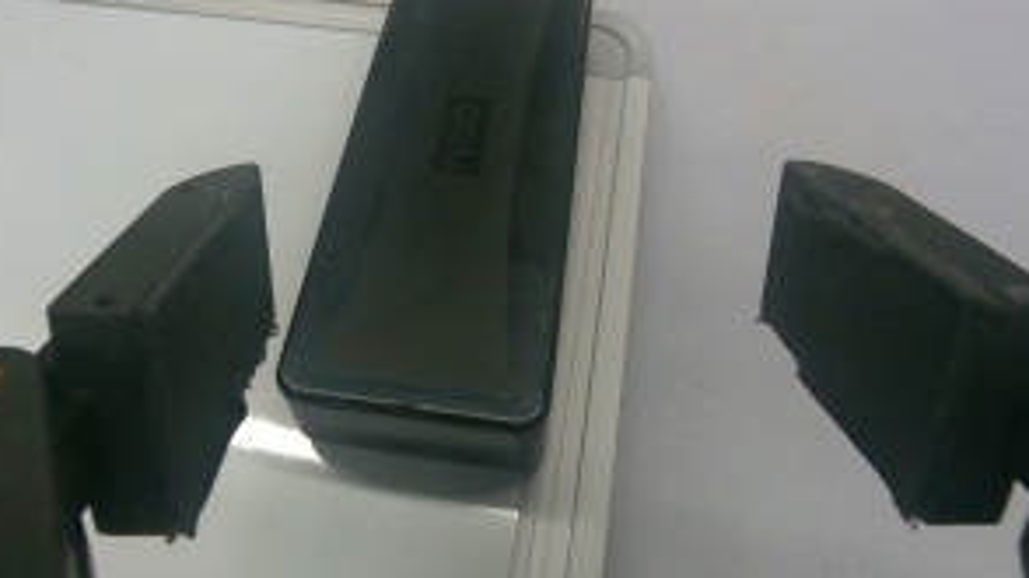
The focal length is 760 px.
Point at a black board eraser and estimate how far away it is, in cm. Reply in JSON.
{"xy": [421, 341], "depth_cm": 13.8}
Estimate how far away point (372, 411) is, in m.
0.133
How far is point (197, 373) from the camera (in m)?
0.078
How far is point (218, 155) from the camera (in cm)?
20.4
